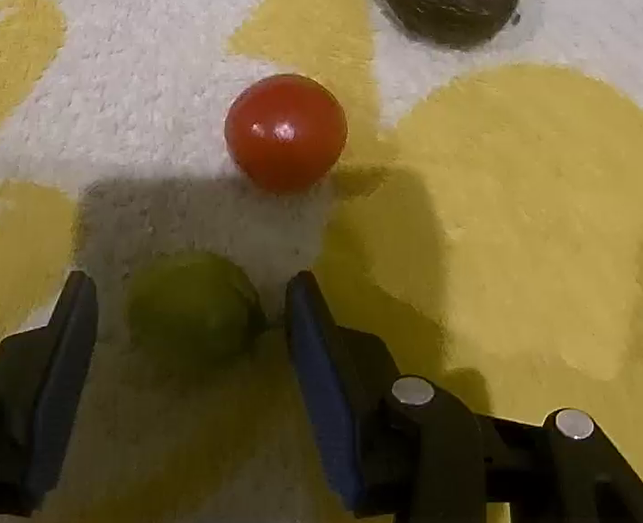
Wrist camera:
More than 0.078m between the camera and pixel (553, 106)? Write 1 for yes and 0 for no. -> 1
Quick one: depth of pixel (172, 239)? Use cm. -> About 13.6cm.
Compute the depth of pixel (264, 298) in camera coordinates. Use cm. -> 13.5cm.
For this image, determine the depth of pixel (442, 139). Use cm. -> Maybe 13.8cm.
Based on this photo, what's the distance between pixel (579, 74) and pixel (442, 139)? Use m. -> I get 0.047m.
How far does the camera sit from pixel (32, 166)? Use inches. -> Roughly 5.4in from the viewpoint.
